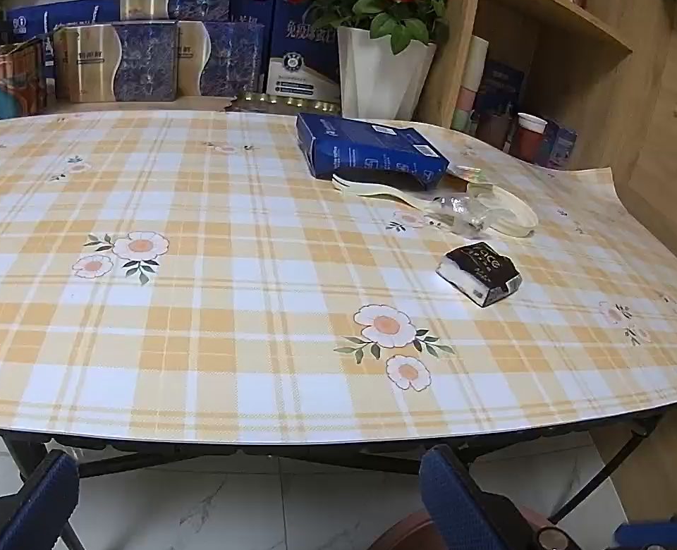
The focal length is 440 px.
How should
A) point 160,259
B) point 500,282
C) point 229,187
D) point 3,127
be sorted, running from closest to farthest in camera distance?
1. point 160,259
2. point 500,282
3. point 229,187
4. point 3,127

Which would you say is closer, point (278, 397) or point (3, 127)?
point (278, 397)

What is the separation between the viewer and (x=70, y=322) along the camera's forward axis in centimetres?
20.4

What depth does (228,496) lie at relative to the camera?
2.006 ft

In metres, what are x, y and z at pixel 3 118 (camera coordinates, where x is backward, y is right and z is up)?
(-0.532, -0.534, 0.287)

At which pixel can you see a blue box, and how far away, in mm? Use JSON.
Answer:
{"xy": [369, 159], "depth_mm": 423}

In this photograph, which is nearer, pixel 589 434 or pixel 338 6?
pixel 338 6

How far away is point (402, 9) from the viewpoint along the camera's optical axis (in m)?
0.589

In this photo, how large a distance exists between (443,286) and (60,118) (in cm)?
56.3

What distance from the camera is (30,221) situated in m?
0.278

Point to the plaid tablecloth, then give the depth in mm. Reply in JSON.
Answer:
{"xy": [179, 296], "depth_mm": 243}

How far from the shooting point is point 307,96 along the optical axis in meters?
0.908

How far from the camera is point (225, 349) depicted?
217 mm

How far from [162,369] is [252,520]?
51.6 centimetres

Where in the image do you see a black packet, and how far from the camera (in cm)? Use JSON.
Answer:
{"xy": [479, 273], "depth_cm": 31.2}

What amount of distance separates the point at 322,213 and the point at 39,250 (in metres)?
0.230

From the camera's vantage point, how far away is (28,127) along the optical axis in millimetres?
469

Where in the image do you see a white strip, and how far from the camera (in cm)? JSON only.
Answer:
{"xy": [510, 211], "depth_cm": 48.2}

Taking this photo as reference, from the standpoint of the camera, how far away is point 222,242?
0.990 ft

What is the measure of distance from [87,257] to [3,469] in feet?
1.860

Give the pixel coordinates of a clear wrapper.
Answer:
[461, 208]

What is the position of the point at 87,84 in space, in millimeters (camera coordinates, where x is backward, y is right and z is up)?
(-686, -460, 392)
